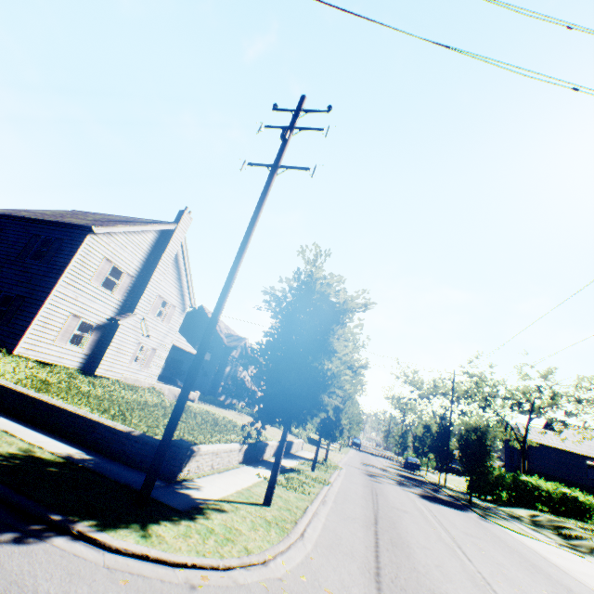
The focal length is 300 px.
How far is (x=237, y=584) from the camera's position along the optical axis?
431 centimetres

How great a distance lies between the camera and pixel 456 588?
6.49 metres

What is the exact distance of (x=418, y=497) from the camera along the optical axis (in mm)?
18250

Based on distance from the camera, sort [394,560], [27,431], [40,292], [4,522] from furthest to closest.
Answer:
[40,292]
[27,431]
[394,560]
[4,522]

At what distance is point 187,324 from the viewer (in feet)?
136

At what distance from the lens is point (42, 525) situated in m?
4.35

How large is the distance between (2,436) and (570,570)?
1901 cm

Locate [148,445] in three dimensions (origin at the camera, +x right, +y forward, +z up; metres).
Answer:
(-4.03, 8.03, -4.03)

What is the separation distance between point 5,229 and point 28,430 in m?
15.4

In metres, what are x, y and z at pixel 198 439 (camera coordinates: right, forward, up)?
(-4.82, 14.48, -6.94)

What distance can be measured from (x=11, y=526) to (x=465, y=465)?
88.9ft

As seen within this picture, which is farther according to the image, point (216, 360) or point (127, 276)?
point (216, 360)

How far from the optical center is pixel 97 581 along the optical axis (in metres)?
3.56

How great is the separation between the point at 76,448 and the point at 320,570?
22.2 feet

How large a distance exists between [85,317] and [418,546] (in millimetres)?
18149

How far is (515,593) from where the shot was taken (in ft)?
23.7

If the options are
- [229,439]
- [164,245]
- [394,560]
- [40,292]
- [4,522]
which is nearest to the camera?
[4,522]

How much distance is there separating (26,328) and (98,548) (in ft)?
46.1

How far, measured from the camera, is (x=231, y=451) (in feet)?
36.1

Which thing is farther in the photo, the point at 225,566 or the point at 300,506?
the point at 300,506

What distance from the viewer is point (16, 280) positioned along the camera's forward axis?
15.4 meters

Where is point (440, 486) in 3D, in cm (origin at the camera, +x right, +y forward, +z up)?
(1381, 2861, -1828)

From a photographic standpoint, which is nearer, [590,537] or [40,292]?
[40,292]
